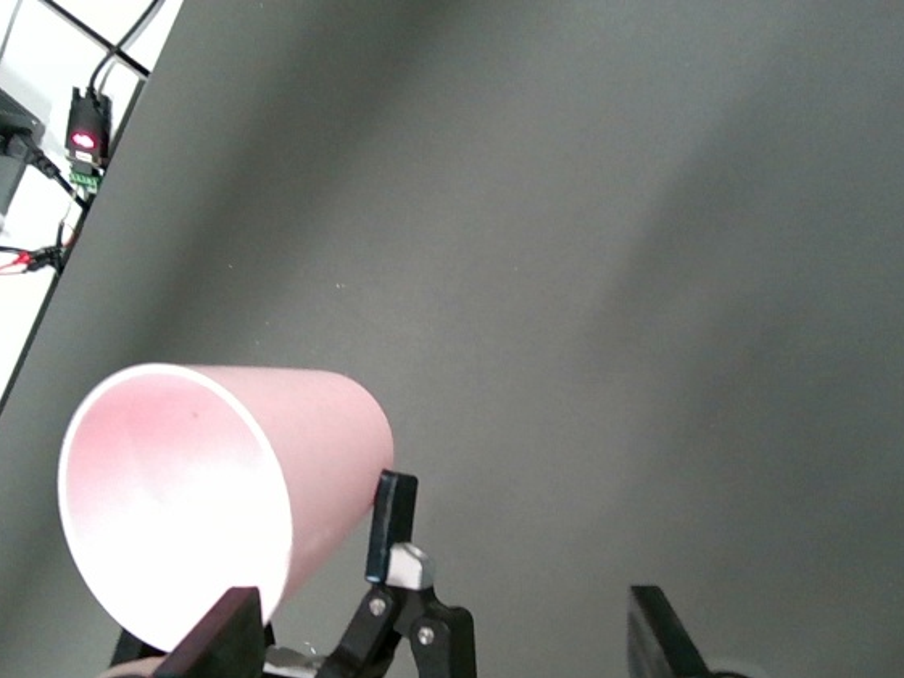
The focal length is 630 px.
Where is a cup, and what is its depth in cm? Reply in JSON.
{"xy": [231, 474], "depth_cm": 20.7}
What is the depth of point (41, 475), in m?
0.67
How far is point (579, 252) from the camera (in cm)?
51.5
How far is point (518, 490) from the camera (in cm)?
57.5
